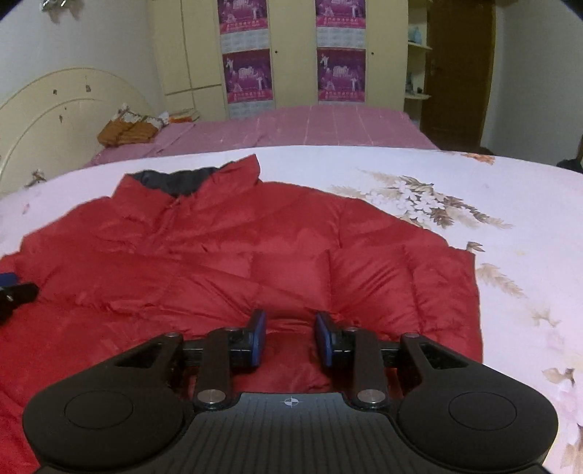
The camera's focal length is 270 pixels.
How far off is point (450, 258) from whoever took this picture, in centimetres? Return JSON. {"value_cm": 18.8}
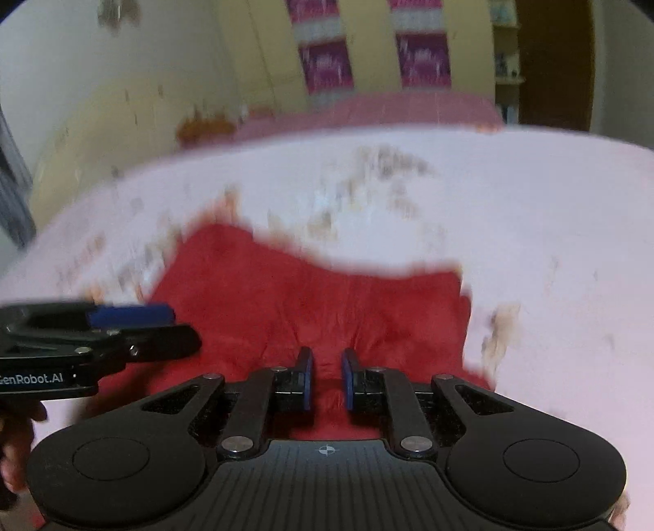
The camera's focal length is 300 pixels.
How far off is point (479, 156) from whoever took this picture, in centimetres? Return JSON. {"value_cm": 38.2}
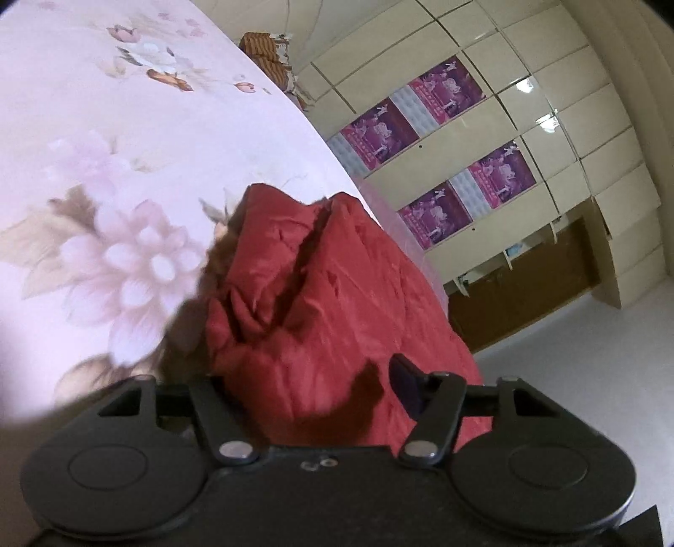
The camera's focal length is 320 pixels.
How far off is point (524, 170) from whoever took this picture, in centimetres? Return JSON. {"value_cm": 190.2}
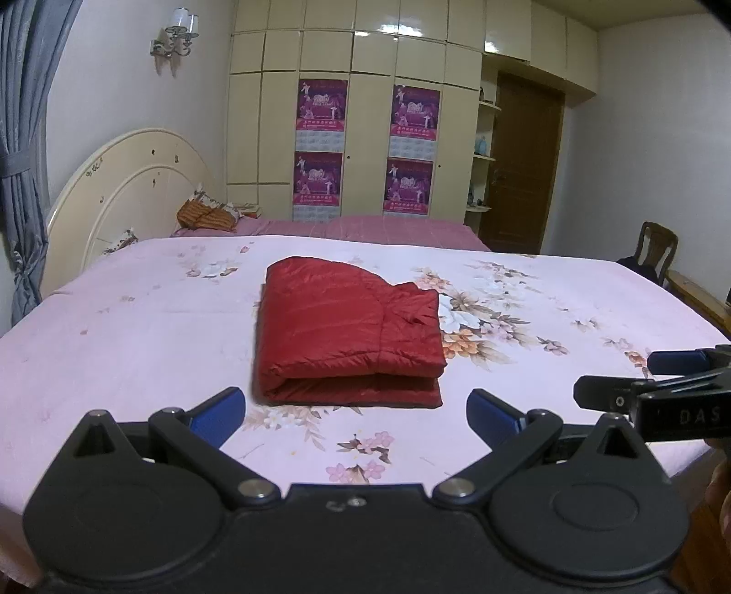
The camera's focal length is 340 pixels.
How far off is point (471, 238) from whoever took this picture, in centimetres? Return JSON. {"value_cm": 204.9}
